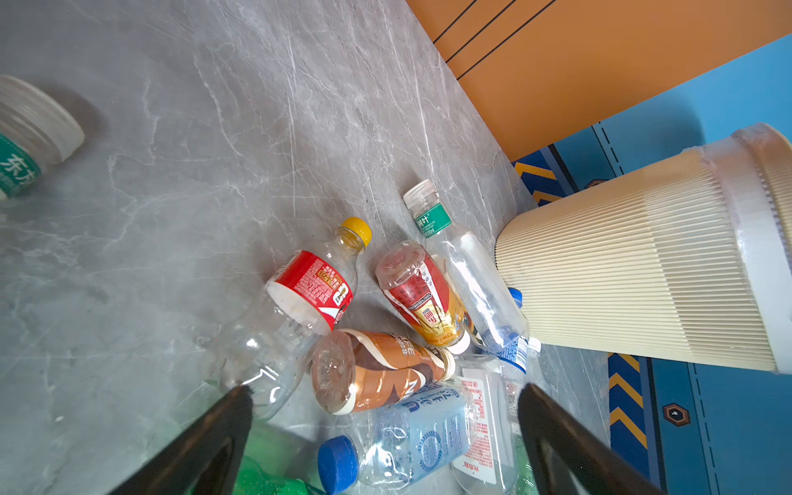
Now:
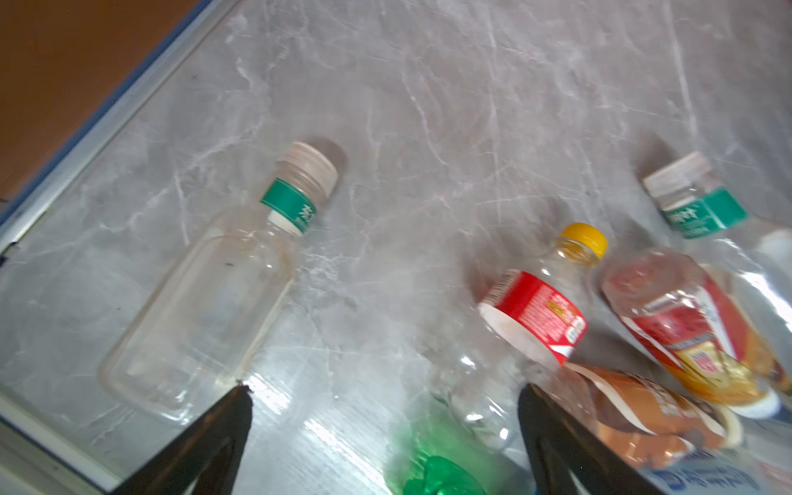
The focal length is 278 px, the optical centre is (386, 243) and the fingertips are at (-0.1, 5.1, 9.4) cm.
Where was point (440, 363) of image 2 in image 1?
[221, 351]
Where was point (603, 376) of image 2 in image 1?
[366, 334]
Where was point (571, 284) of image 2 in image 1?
[344, 263]
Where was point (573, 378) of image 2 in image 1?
[341, 336]
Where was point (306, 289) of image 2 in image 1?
[13, 277]
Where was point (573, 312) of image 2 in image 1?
[339, 280]
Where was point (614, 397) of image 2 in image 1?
[370, 346]
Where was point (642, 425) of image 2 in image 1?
[388, 364]
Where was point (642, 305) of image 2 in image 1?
[394, 279]
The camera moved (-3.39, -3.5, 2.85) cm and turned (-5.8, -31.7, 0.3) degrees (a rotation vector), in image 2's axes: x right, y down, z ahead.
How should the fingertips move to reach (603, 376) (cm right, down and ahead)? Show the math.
In image 1: (366, 334)
Lens distortion: small
With the camera's turn undone = (366, 334) rotated by (5.8, 31.7, -0.3) degrees = (530, 312)
Shift in x = 530 - 603 = -73 px
Pixels from centre = 530 - 386 = 144 px
Depth = (focal length * move right - pixels from centre * move ahead) / shift = (278 * (-3.39) - 144 * 2.85) / (-73) = (-942.42 - 410.4) / (-73) = -1352.82 / (-73) = 18.5 cm
Right of the camera ≈ 14.5 cm
Down from the camera ≈ 8.3 cm
Offset = (right, down, depth) - fingertips = (14.5, 8.3, 18.5) - (-0.1, 5.1, 9.4) = (14.6, 3.2, 9.1) cm
Between the fingers? no
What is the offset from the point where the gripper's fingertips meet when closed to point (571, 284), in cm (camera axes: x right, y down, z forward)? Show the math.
In image 1: (344, 263)
Lens distortion: small
With the camera's turn undone = (344, 263) rotated by (5.8, 31.7, -0.3) degrees = (505, 234)
Shift in x = 505 - 571 = -66 px
Pixels from centre = 505 - 386 = 119 px
Depth = (focal length * move right - pixels from centre * move ahead) / shift = (278 * (-3.39) - 119 * 2.85) / (-66) = (-942.42 - 339.15) / (-66) = -1281.57 / (-66) = 19.4 cm
Right of the camera ≈ 13.0 cm
Down from the camera ≈ 2.7 cm
Offset = (right, down, depth) - fingertips = (13.0, 2.7, 19.4) - (-0.1, 5.1, 9.4) = (13.1, -2.4, 10.0) cm
Between the fingers? no
